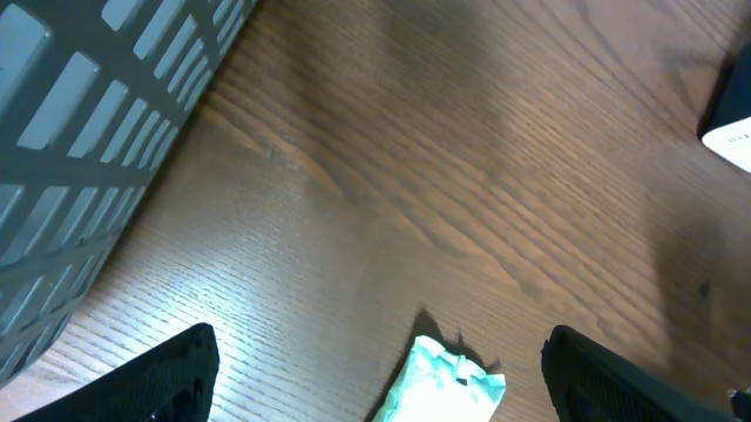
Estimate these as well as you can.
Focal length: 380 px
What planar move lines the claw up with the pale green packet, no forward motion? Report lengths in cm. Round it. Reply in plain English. To aim the arm at the pale green packet, jog it 4 cm to the right and 16 cm down.
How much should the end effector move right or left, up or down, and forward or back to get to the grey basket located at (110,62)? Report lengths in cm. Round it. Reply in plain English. Your fingertips get to the grey basket if you move the hand 7 cm to the left, 6 cm up and 4 cm forward.
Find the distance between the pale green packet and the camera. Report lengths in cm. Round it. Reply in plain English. From the lens, the pale green packet is about 26 cm away.
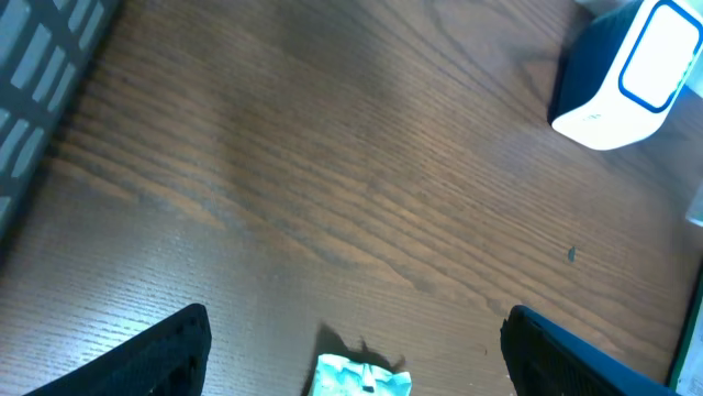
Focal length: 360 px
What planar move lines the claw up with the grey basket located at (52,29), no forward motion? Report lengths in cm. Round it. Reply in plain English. To aim the arm at the grey basket, jog it 13 cm to the left and 7 cm up.
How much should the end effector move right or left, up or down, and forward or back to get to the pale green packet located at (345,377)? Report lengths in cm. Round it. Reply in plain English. Your fingertips get to the pale green packet located at (345,377) if you move the hand 1 cm to the left, 16 cm down and 11 cm forward.
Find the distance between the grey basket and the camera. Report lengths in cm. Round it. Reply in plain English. From the lens, the grey basket is about 15 cm away.
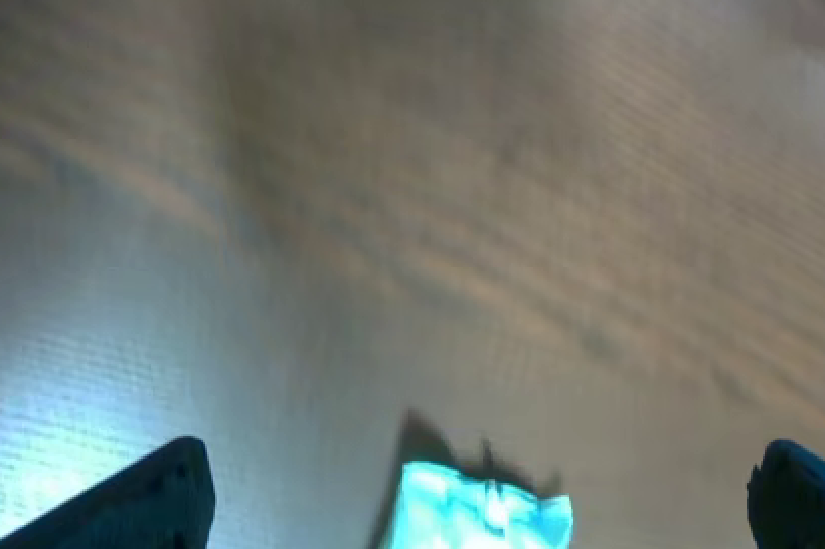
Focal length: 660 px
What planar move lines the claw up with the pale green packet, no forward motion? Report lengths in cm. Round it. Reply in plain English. To aim the arm at the pale green packet, jog it 0 cm to the right and 15 cm down.
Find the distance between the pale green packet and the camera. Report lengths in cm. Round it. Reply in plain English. From the lens, the pale green packet is about 26 cm away.
